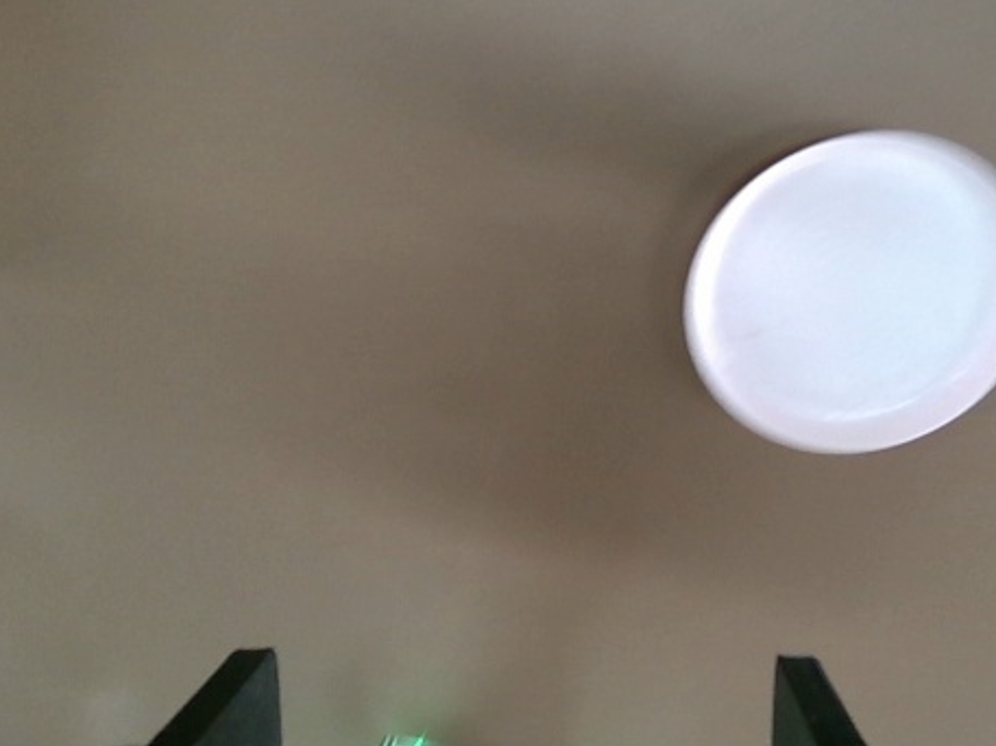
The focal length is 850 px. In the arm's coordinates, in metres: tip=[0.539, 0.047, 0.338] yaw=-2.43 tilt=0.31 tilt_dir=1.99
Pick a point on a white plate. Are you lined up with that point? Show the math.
White plate: pixel (861, 289)
Where the gripper would land: (618, 228)
Gap right in the image ≈ 0.138 m
Gap up in the image ≈ -0.032 m
Image right, in the arm's axes = (cos(yaw), sin(yaw)) = (cos(-2.43), sin(-2.43)) = (-0.757, -0.653)
Image up, in the arm's axes = (-sin(yaw), cos(yaw)) = (0.653, -0.757)
Move = gap right · image right + gap up · image up = 0.138 · (-0.757, -0.653) + (-0.032) · (0.653, -0.757) = (-0.125, -0.066) m
New position = tip + move = (0.539, 0.047) + (-0.125, -0.066) = (0.414, -0.019) m
Distance to move = √((-0.125)² + (-0.066)²) = 0.141 m
Lined up (within 0.02 m)? 0.141 ≥ 0.02, so no
